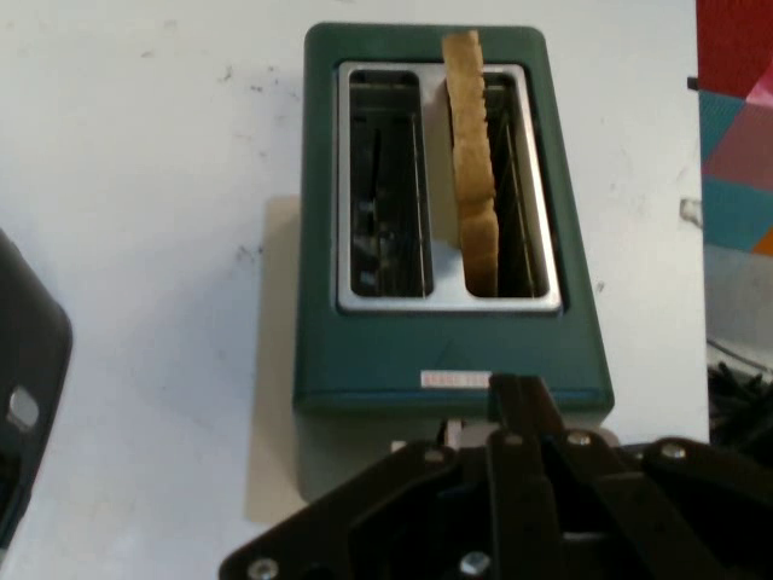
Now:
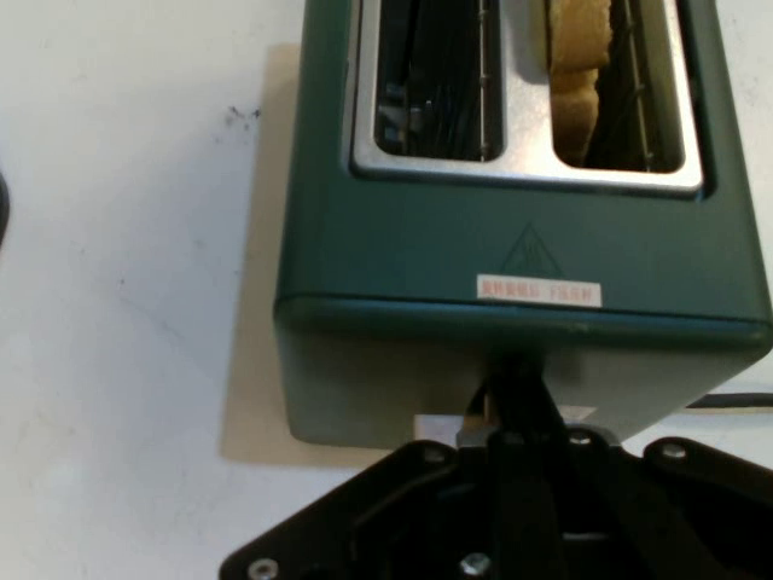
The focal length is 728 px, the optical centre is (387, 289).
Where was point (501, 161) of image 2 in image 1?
[434, 297]
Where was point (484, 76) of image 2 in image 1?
[422, 237]
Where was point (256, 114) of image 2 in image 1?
[260, 250]
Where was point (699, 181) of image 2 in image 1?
[559, 303]
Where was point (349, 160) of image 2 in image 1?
[336, 303]
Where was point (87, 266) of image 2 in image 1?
[135, 378]
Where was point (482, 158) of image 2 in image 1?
[423, 294]
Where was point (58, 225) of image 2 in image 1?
[111, 348]
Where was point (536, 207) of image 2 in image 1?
[456, 326]
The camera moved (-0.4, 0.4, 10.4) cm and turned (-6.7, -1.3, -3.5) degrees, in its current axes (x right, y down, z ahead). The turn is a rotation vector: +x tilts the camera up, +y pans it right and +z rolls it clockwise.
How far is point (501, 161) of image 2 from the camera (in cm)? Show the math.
In image 1: (434, 297)
Lens distortion: small
With the camera's turn undone = (434, 297) rotated by (6.7, 1.3, 3.5) degrees = (453, 215)
Disparity in y = 215 - 161 = 54 px
Pixels from centre = 215 - 289 = -74 px
Depth = (focal length * move down - pixels from centre * move ahead) / disparity = (728 * 0.4 - (-74) * 10.4) / 54 = (291.2 - (-769.6)) / 54 = 1060.8 / 54 = 19.6 cm
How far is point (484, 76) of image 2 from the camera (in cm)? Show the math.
In image 1: (422, 237)
Lens distortion: small
With the camera's turn undone = (422, 237) rotated by (6.7, 1.3, 3.5) degrees = (445, 153)
Disparity in y = 153 - 76 = 77 px
Pixels from centre = 153 - 289 = -136 px
Depth = (focal length * move down - pixels from centre * move ahead) / disparity = (728 * 0.4 - (-136) * 10.4) / 77 = (291.2 - (-1414.4)) / 77 = 1705.6 / 77 = 22.2 cm
